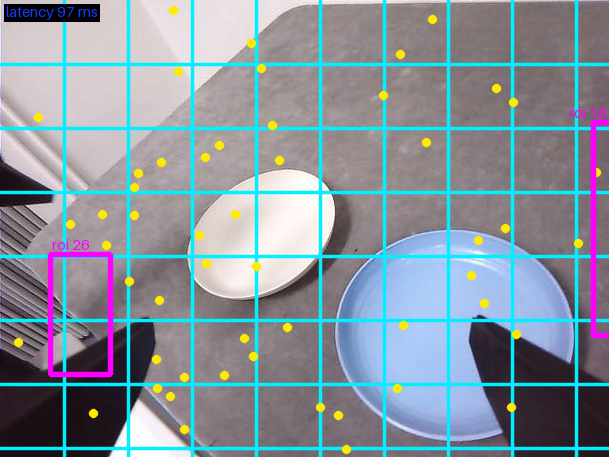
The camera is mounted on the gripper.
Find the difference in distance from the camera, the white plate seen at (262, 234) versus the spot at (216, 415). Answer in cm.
12.9

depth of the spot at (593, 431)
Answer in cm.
7.6

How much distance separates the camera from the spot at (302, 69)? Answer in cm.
79.0

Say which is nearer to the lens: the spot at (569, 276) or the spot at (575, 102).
spot at (569, 276)

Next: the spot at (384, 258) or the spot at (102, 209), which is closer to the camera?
spot at (384, 258)

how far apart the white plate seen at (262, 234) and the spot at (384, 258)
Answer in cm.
18.1

